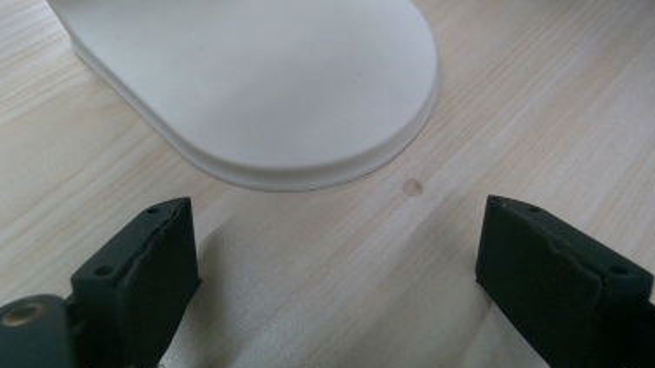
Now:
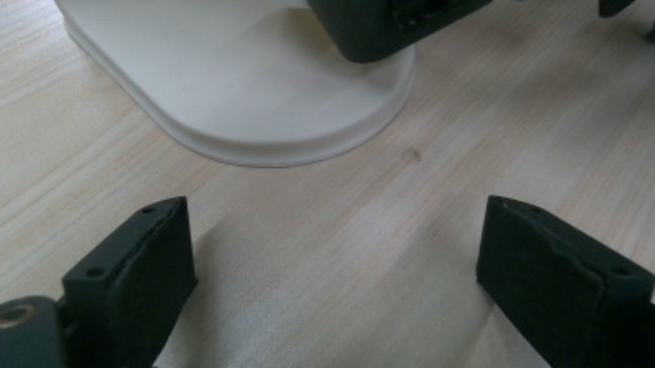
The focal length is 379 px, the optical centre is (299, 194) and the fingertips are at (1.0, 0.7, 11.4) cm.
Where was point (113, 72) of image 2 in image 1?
[116, 86]
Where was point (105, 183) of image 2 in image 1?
[109, 201]
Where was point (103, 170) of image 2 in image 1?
[107, 188]
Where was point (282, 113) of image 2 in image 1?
[291, 137]
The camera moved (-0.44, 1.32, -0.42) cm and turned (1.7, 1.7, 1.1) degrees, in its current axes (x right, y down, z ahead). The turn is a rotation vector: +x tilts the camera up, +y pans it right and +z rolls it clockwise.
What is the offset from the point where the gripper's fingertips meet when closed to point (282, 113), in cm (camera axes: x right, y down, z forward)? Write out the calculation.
In image 1: (291, 137)
Lens distortion: small
Without the rotation = (291, 137) rotated by (-1.7, -1.7, -1.1) degrees = (279, 149)
Disparity in y = 149 - 113 = 36 px
Pixels from centre = 149 - 194 = -45 px
Depth = (focal length × move down - pixels from centre × move ahead) / disparity = (379 × 1.32 - (-45) × (-0.42)) / 36 = (500.28 - 18.9) / 36 = 481.38 / 36 = 13.4 cm
Right of the camera = (x - centre x) × depth / focal length = (282 - 299) × 13.4 / 379 = -0.6 cm
Down from the camera = (y - centre y) × depth / focal length = (113 - 194) × 13.4 / 379 = -2.9 cm
Offset = (right, down, depth) - fingertips = (-0.6, -2.9, 13.4) - (1.0, 0.7, 11.4) = (-1.6, -3.6, 2.0) cm
Would closing now pinch that exact spot? no
